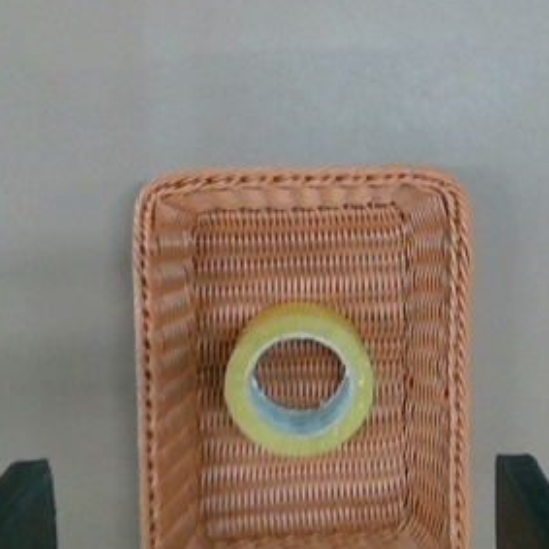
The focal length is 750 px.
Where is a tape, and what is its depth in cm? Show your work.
Location: (303, 437)
Opposite edges: (298, 303), (298, 456)
Size in the image = 456 - 303 = 153 px
Real size ~ 11.7 cm
Distance from the camera = focal length * real size / size in the image = 750 * 11.7 / 153 = 57.4 cm
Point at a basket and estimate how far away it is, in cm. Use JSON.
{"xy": [187, 390], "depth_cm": 59.7}
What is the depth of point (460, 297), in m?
0.548
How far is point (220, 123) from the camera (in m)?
0.595
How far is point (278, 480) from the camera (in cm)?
62.0
